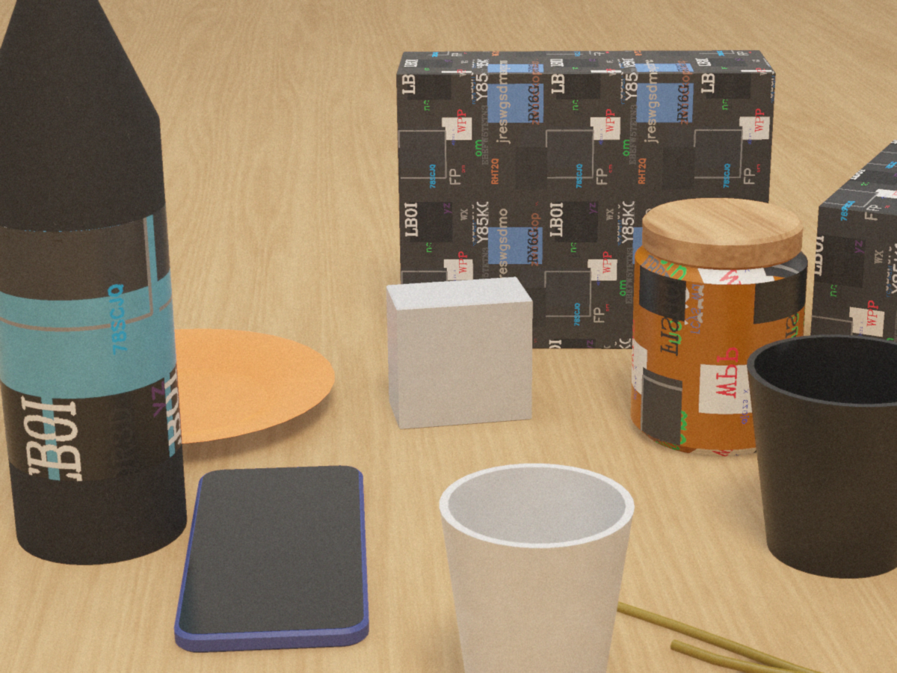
Range to the cup at x=827, y=452, in mm?
Answer: 708 millimeters.
Range to the box at x=569, y=168, in mm?
Answer: 962 millimeters.
Range to the phone at x=275, y=561, in mm?
Answer: 738 millimeters.
Range to the jar at x=710, y=317, in mm?
Answer: 826 millimeters.
Range to pixel x=742, y=342, in mm?
Answer: 829 millimeters.
Range to pixel x=599, y=570, in mm?
Answer: 601 millimeters.
